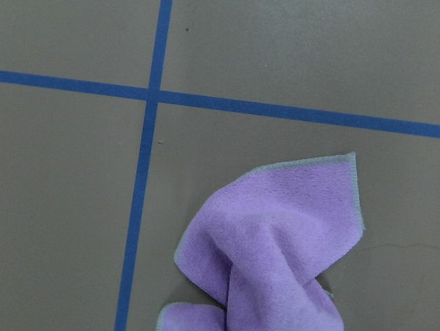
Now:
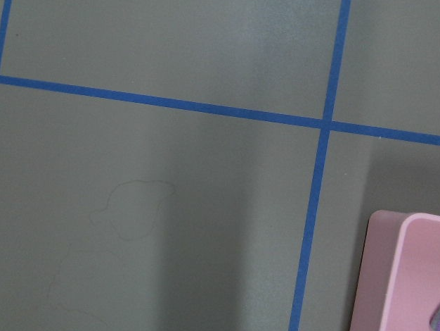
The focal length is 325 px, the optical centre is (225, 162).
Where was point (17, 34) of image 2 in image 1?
[186, 29]
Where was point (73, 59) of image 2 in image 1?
[280, 66]
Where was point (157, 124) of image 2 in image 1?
[417, 162]
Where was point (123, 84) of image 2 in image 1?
[361, 103]
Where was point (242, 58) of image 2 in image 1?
out of view
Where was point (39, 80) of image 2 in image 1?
[226, 98]
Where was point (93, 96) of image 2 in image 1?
[314, 121]
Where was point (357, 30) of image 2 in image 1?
out of view
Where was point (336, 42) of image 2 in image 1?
out of view
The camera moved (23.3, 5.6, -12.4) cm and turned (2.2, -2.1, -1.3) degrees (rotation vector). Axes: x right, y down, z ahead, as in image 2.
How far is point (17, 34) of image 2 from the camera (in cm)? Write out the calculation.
Match in image 1: (186, 29)
Lens distortion: small
Corrected for the turn = (186, 29) rotated by (-2.2, 2.1, 1.3) degrees = (201, 43)
Shift in x = 201 - 17 = 184 px
Pixels from centre = 201 - 225 = -24 px
Depth = (focal length * move right - pixels from centre * move ahead) / shift = (325 * 23.3 - (-24) * (-12.4)) / 184 = (7572.5 - 297.6) / 184 = 7274.9 / 184 = 39.5 cm
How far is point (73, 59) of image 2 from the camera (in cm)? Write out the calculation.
Match in image 1: (280, 66)
Lens distortion: small
Corrected for the turn = (280, 66) rotated by (-2.2, 2.1, 1.3) degrees = (294, 80)
Shift in x = 294 - 73 = 221 px
Pixels from centre = 294 - 225 = 69 px
Depth = (focal length * move right - pixels from centre * move ahead) / shift = (325 * 23.3 - 69 * (-12.4)) / 221 = (7572.5 - (-855.6)) / 221 = 8428.1 / 221 = 38.1 cm
